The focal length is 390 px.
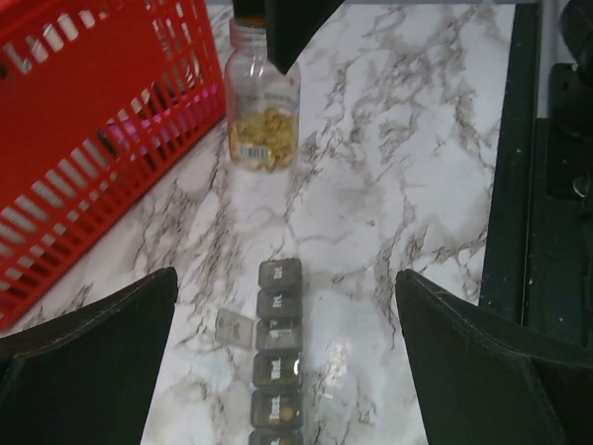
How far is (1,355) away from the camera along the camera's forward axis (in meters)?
0.073

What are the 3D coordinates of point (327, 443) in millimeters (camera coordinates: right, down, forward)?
(23, 167, 287)

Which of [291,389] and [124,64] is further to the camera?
[124,64]

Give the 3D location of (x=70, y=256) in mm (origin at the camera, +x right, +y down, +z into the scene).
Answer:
(-243, 36, 416)

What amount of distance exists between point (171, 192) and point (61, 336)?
0.399 m

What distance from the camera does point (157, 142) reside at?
0.450 m

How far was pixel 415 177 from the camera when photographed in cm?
41.3

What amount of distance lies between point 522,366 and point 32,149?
0.389 meters

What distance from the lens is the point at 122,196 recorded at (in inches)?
17.24

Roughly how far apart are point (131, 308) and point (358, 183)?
0.337 meters

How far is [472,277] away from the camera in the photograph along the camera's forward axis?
339 millimetres

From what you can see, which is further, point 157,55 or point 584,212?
point 157,55

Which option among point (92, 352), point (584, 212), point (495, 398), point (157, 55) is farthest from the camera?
point (157, 55)

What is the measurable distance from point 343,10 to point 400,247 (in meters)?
0.454

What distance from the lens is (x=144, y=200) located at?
469 millimetres

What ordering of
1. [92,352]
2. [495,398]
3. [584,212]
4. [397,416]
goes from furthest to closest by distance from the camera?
1. [584,212]
2. [397,416]
3. [92,352]
4. [495,398]

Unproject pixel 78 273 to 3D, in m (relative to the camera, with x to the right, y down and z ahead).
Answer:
(-0.239, 0.056, 0.425)

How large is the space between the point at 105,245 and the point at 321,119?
298 millimetres

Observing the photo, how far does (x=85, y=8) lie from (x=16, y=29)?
5.9 cm

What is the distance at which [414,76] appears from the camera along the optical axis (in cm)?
50.6

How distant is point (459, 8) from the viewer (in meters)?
0.577

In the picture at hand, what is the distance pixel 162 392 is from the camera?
0.332 m

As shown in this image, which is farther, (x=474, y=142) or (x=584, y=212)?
(x=474, y=142)
